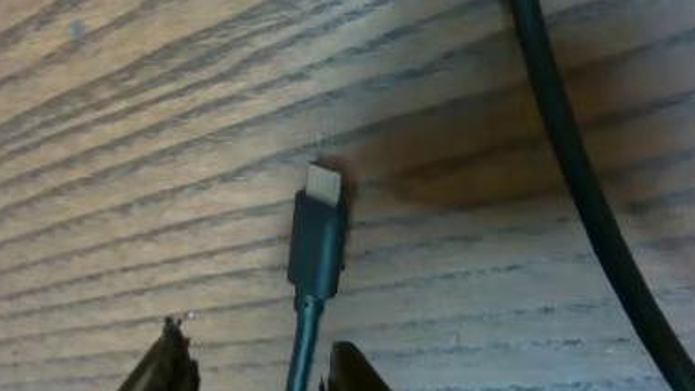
How much deeper does pixel 98,257 sit in the image than pixel 588,377?
=> 2.6 cm
what is distance of pixel 192,275 to the camera
(1) 8.1 cm
(2) 14.3 cm
(3) 25.4 cm
=> (2) 14.3 cm
For the log: distance between pixel 192,275 and pixel 378,218?
(1) 2.7 cm
(2) 4.9 cm
(3) 8.9 cm
=> (2) 4.9 cm
